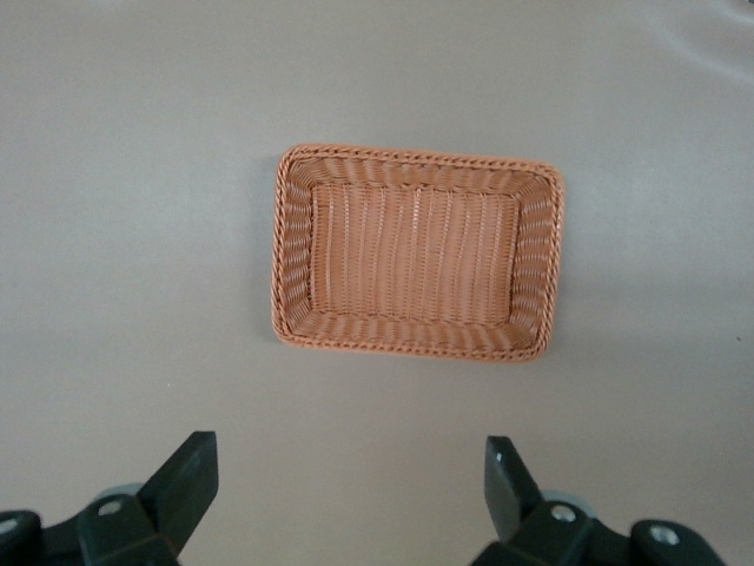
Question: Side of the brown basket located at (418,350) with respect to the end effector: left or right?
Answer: Right, that's it.

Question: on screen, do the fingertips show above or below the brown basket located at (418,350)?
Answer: The fingertips appear below the brown basket located at (418,350) in the 2D image.

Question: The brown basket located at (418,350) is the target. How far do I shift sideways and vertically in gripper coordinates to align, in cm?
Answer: It's 5.7 centimeters right and 5.1 centimeters down in the gripper's frame.

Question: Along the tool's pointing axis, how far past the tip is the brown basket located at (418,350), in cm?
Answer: That'd be 40.3 centimeters.

